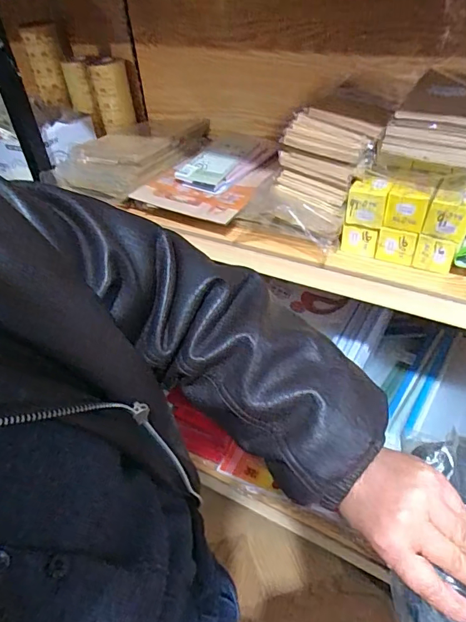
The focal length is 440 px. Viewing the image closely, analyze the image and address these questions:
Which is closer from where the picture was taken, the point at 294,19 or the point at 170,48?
the point at 294,19

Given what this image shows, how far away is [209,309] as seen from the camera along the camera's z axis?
0.355 metres

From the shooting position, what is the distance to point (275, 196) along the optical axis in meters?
0.690

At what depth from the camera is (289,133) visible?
2.101 ft

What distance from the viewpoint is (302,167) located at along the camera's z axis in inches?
25.97

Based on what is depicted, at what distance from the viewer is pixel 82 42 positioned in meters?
0.939

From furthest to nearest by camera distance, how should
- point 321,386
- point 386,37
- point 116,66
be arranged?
point 116,66 → point 386,37 → point 321,386

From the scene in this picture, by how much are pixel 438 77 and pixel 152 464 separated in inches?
26.42

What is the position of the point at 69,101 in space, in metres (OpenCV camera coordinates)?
(-0.373, -0.477, 1.010)

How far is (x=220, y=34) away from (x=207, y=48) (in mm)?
44

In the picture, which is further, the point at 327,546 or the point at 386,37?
the point at 327,546

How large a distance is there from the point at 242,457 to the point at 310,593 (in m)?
0.390

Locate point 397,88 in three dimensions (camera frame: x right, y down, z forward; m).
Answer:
(0.273, -0.369, 0.738)

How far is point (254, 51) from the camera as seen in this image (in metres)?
0.805

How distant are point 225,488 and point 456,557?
1016 millimetres

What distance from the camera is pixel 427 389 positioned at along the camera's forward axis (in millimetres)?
854

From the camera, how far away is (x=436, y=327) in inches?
35.84

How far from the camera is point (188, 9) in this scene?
32.76 inches

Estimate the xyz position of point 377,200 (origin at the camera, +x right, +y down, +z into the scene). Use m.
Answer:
(0.200, -0.152, 0.611)

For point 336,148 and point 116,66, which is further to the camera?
point 116,66

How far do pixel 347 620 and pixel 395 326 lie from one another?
2.534 feet

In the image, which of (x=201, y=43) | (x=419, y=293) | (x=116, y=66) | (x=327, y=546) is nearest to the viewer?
(x=419, y=293)
